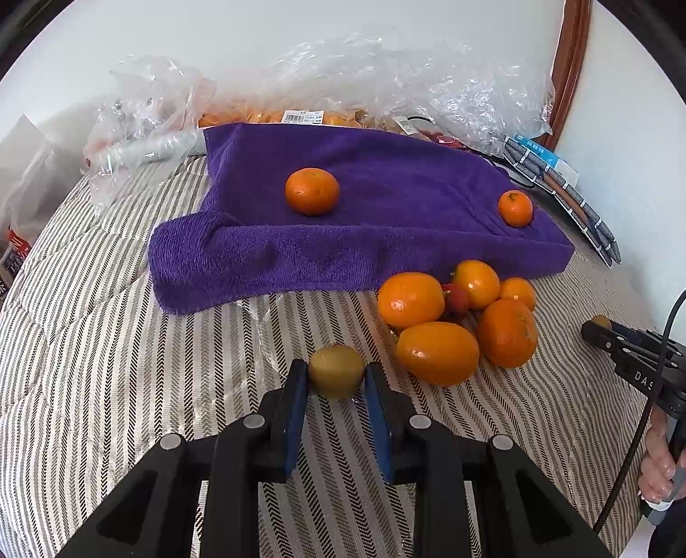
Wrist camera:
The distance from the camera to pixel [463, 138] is 35.5 cm.
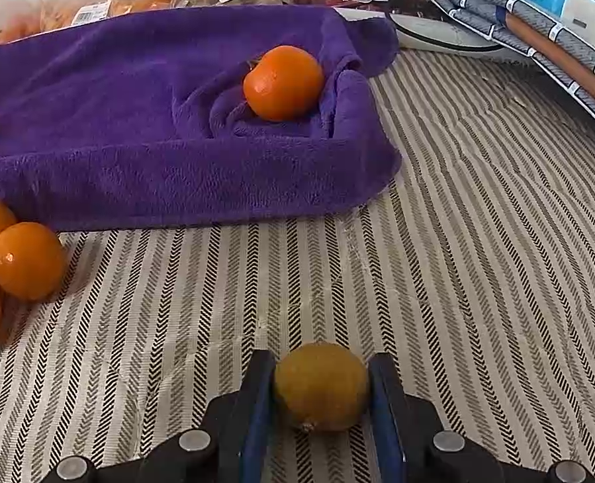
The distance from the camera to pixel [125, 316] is 13.9 cm.
